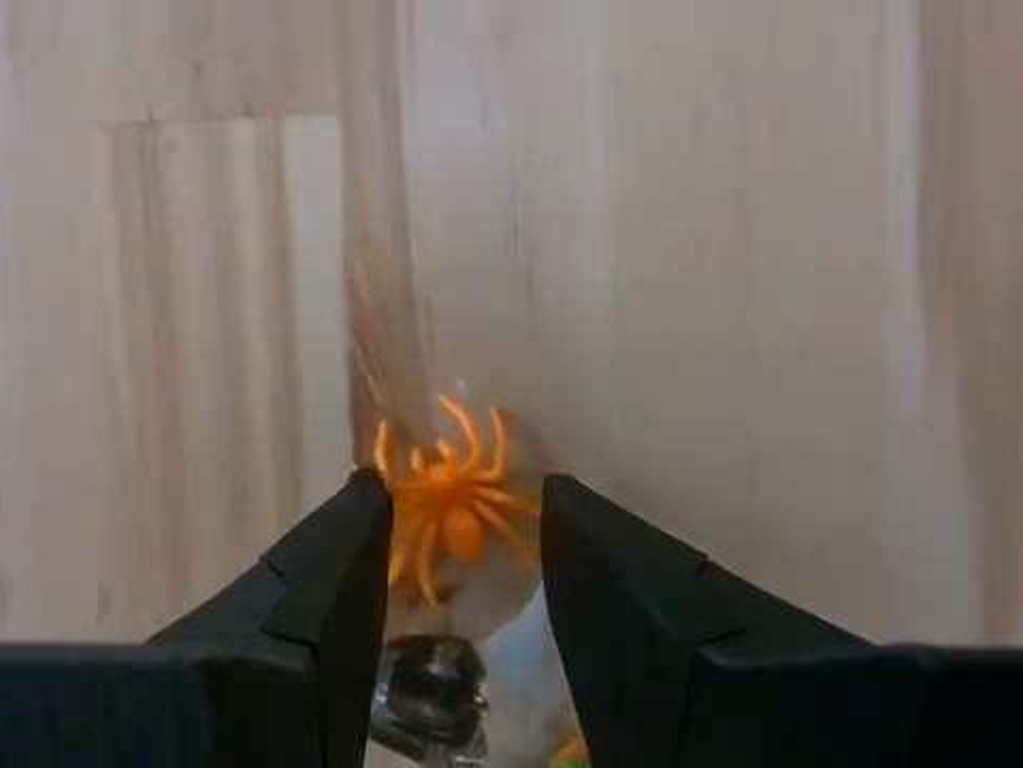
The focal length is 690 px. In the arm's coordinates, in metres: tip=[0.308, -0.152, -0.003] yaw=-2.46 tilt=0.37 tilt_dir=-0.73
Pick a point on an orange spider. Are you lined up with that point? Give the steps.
Orange spider: pixel (450, 498)
Where the gripper would land: (472, 504)
Error right in the image ≈ -0.003 m
Error up in the image ≈ 0.001 m
Image right, in the arm's axes = (cos(yaw), sin(yaw)) = (cos(-2.46), sin(-2.46)) = (-0.777, -0.630)
Image up, in the arm's axes = (-sin(yaw), cos(yaw)) = (0.630, -0.777)
Move = error right * image right + error up * image up = -0.003 * (-0.777, -0.630) + 0.001 * (0.630, -0.777) = (0.003, 0.001) m
Goal = tip + move = (0.308, -0.152) + (0.003, 0.001) = (0.311, -0.151) m
Length of the move = sqrt(0.003^2 + 0.001^2) = 0.003 m
Lined up (within 0.02 m)? 0.003 < 0.02, so yes
